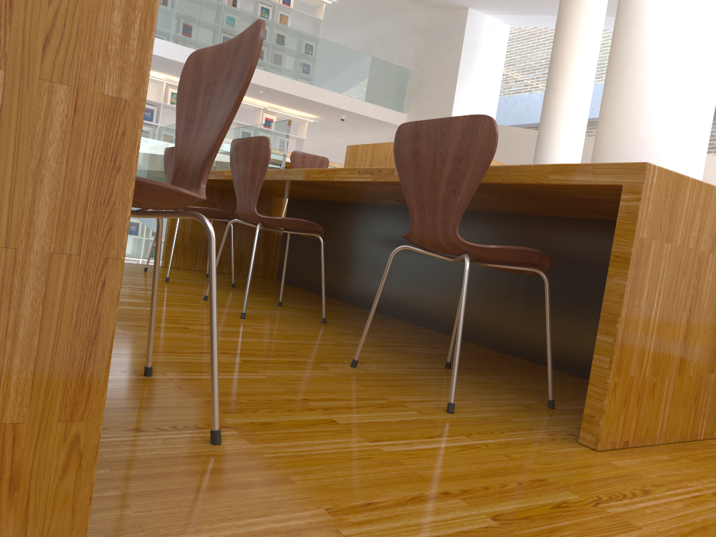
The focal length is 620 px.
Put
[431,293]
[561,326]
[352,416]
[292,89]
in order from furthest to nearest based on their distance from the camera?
1. [292,89]
2. [431,293]
3. [561,326]
4. [352,416]

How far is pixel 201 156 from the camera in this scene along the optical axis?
3.55ft

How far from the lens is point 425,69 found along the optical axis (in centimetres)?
1016

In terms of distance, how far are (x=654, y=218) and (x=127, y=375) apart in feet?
3.81

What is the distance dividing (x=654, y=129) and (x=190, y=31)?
7466 millimetres

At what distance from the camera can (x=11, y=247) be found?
0.52m

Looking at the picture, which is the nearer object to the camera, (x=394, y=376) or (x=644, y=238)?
(x=644, y=238)

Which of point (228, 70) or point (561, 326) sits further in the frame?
point (561, 326)

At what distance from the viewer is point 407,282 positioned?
3.02m

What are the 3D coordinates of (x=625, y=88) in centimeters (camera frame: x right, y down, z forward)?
(106, -71, 245)

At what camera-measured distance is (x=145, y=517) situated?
2.41 feet

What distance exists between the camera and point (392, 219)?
3.17 m

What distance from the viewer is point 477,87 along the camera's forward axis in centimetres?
962

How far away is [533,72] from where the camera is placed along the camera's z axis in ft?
28.6

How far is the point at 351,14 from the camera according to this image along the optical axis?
1121 centimetres

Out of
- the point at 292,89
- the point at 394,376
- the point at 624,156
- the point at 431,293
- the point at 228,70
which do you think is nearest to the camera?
the point at 228,70

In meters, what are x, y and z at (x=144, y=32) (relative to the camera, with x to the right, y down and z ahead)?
(-0.19, -0.21, 0.55)

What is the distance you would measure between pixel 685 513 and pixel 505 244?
1589mm

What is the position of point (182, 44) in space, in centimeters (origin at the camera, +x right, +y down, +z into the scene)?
(-238, -304, 840)

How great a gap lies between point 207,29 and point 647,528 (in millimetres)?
8839

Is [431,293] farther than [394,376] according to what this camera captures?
Yes

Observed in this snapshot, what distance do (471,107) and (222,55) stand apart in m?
9.03

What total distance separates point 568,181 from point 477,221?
125 cm
